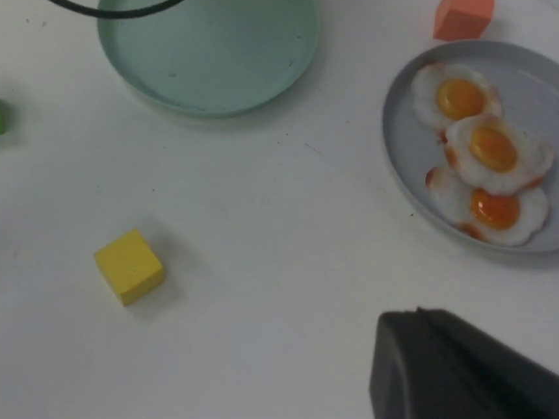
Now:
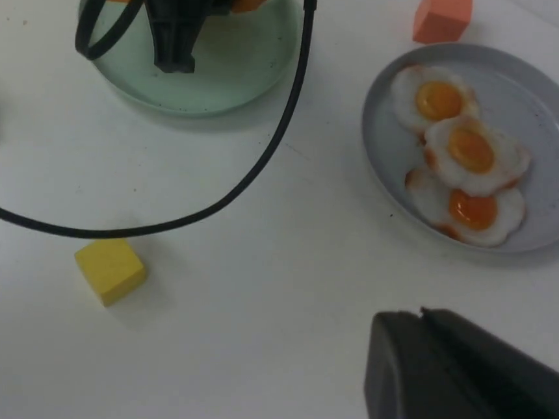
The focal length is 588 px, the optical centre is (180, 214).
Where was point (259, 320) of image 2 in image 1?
[278, 320]
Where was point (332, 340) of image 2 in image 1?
[352, 341]
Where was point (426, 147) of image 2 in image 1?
[447, 146]
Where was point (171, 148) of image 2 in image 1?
[190, 148]
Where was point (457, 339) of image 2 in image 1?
on the gripper
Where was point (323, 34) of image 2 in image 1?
[342, 32]
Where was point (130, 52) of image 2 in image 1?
[148, 52]
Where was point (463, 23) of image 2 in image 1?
[485, 19]
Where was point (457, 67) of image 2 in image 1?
[479, 65]
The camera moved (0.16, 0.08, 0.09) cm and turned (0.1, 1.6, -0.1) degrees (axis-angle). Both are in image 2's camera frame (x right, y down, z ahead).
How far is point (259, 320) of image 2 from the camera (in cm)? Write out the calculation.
In image 1: (278, 320)
Lens distortion: small
Without the rotation = (278, 320) rotated by (-0.1, -1.6, 0.1) degrees = (261, 321)
Shift in x = 261 - 259 = 2 px, too small to triangulate
Estimated depth ~ 42.1 cm
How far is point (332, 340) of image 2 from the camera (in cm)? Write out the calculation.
In image 1: (352, 341)
Lens distortion: small
Without the rotation = (352, 341) rotated by (-0.1, -1.6, 0.1) degrees = (334, 341)
Shift in x = 334 - 332 = 2 px, too small to triangulate
Estimated depth ~ 41.9 cm
